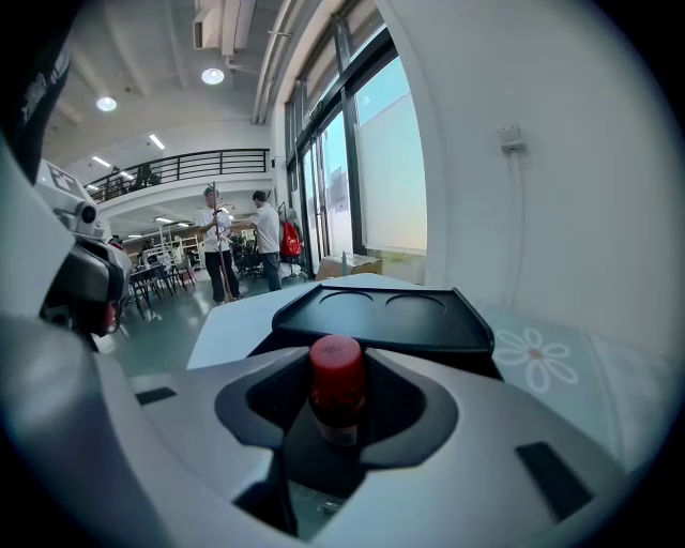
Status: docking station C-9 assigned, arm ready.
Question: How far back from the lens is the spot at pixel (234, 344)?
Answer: ~25 cm

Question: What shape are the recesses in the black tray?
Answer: Round

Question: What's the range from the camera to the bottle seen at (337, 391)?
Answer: ~8 cm

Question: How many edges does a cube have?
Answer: A cube has twelve edges.

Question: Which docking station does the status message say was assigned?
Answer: C-9

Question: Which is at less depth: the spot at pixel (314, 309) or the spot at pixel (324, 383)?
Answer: the spot at pixel (324, 383)

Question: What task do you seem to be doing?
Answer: Gripping a small bottle near a tray

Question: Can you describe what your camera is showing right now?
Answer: A red-topped object sits between the gripper's jaws, with a black tray with two round recesses on a pale surface just beyond. Behind that is a bright, high-ceilinged hall with tall windows, an upper railing and two people standing in the background. A white wall with a socket and a cable is on the right.

